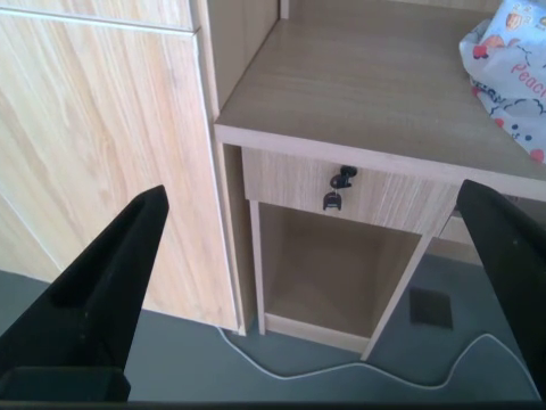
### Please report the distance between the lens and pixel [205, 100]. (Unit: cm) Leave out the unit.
45.1

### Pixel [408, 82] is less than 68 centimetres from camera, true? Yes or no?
yes

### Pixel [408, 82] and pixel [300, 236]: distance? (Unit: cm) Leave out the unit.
59.7

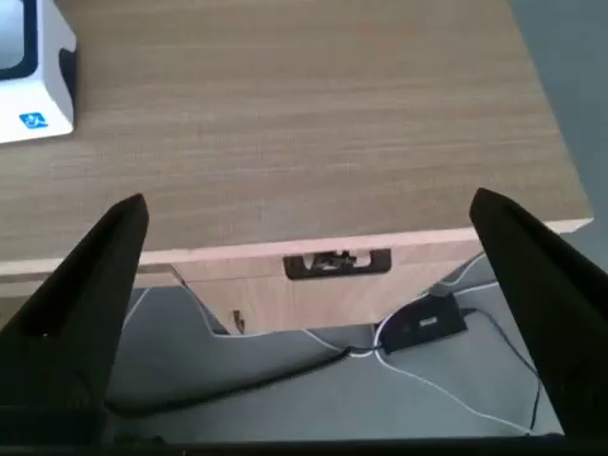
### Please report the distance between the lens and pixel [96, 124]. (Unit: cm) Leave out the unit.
36.2

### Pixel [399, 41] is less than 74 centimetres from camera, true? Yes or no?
yes

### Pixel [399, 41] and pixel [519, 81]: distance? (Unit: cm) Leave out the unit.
12.1

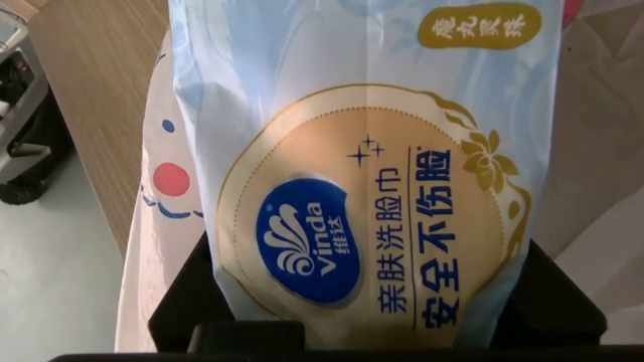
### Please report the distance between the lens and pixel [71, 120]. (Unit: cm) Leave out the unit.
30.3

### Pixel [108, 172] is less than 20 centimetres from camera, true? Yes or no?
no

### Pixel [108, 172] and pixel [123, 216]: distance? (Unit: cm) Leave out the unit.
4.6

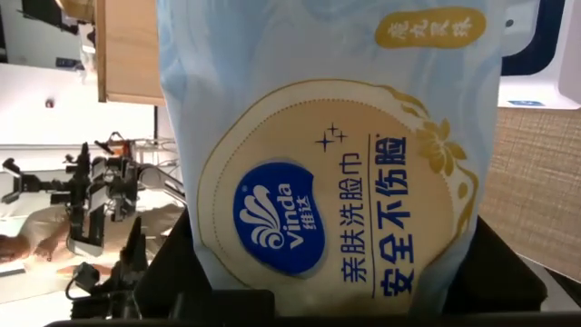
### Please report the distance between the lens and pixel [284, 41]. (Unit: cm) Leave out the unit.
6.1

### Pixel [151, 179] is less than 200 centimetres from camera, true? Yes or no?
yes

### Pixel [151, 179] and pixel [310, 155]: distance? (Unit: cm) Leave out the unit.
171.0

